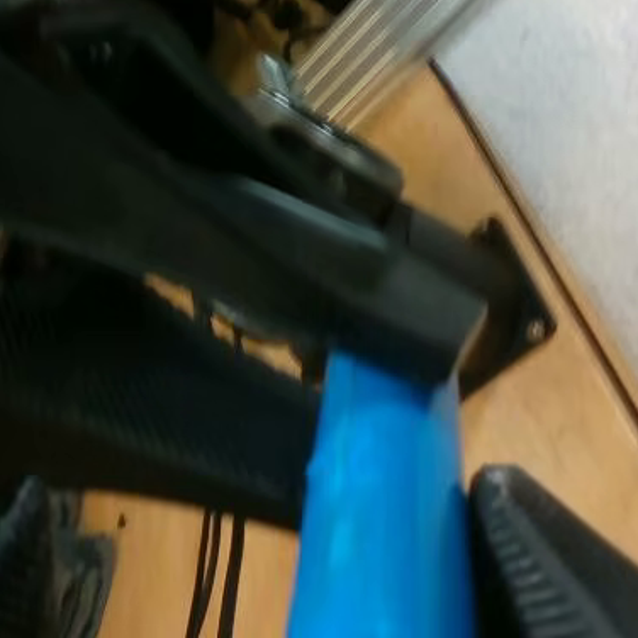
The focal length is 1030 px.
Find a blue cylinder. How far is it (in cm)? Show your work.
Position in the image: (384, 537)
Endpoints: (307, 495), (462, 495)
Apparent size = 462 - 307 = 155 px
Actual size: about 1.7 cm
Distance = focal length * actual size / apparent size = 1030 * 1.7 / 155 = 11.3 cm
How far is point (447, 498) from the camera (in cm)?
11.3
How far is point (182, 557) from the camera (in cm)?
66.2
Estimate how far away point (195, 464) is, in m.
0.146
